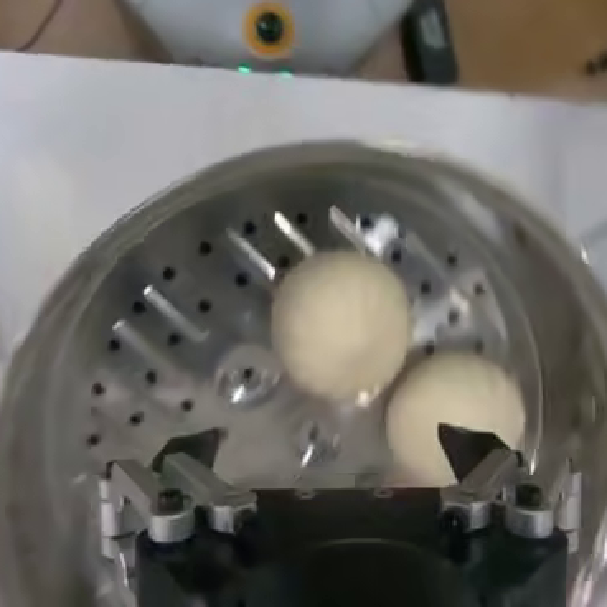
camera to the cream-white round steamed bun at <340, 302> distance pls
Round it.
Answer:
About 10 inches.
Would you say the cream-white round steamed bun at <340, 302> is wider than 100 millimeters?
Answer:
No.
